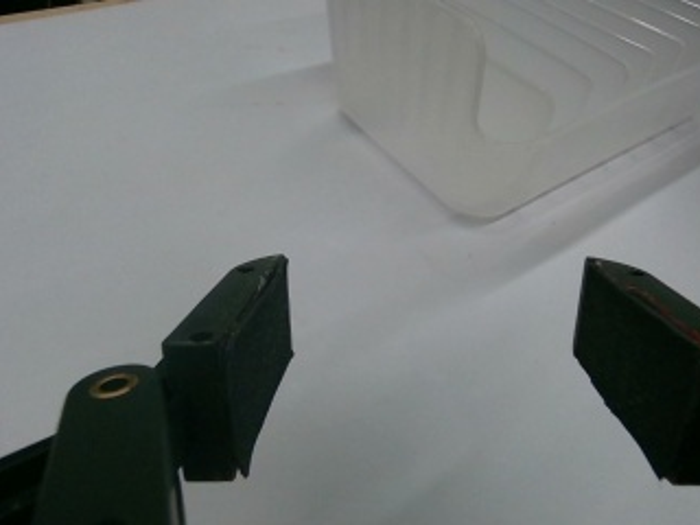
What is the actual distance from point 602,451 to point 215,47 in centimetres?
33.2

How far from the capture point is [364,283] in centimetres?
20.3

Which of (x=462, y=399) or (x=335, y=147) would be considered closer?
(x=462, y=399)

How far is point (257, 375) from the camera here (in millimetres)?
79

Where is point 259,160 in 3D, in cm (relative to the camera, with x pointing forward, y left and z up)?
(25.6, 4.7, 5.4)

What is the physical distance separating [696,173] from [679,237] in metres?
0.062

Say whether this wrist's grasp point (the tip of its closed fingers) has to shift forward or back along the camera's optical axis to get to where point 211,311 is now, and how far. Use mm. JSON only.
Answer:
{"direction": "back", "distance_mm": 37}

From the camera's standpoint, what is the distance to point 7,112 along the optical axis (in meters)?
0.278

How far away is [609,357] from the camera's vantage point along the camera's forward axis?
8.5 cm

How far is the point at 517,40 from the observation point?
0.310 metres

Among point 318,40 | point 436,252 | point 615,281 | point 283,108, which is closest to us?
point 615,281

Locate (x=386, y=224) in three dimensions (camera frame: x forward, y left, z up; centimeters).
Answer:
(22.7, -1.8, 1.8)

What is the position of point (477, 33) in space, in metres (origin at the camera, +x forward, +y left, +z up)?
(0.162, -0.045, 0.080)

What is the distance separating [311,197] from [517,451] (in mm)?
147

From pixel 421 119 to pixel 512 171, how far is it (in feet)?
0.159

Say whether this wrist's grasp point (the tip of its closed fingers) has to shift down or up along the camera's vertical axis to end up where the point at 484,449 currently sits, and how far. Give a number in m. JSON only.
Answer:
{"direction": "down", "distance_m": 0.056}

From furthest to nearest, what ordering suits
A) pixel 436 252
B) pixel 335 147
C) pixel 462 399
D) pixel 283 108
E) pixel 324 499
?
pixel 283 108
pixel 335 147
pixel 436 252
pixel 462 399
pixel 324 499

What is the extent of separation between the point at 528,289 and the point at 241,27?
28.8cm

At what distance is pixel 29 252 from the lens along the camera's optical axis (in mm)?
213

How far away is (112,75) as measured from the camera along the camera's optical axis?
1.006ft

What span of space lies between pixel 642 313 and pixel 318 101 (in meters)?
0.254

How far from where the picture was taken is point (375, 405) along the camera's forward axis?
168 millimetres

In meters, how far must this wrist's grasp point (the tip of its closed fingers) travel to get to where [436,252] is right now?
0.106

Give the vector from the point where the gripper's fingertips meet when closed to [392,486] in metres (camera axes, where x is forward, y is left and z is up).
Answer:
(0.039, 0.005, -0.064)

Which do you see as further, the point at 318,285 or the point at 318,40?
the point at 318,40

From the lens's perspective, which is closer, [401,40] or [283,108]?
[401,40]

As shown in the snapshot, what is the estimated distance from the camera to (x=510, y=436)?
0.528 feet
